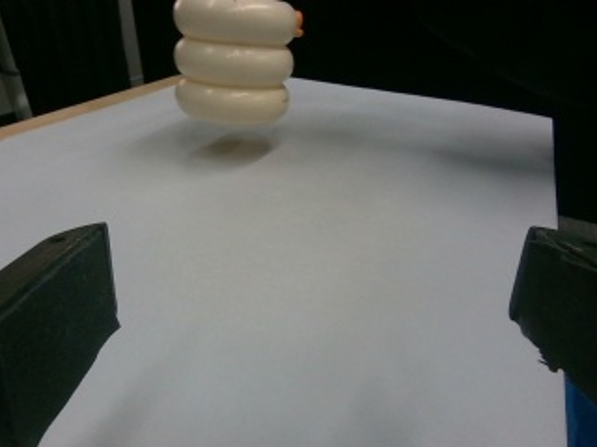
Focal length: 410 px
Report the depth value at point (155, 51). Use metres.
That's 1.398 metres.
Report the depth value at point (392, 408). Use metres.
That's 0.177 metres.
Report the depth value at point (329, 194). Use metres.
That's 0.336 metres.
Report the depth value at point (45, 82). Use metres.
That's 2.060 metres.
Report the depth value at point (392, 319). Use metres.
That's 0.222 metres.
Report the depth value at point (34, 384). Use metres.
That's 0.065 metres.
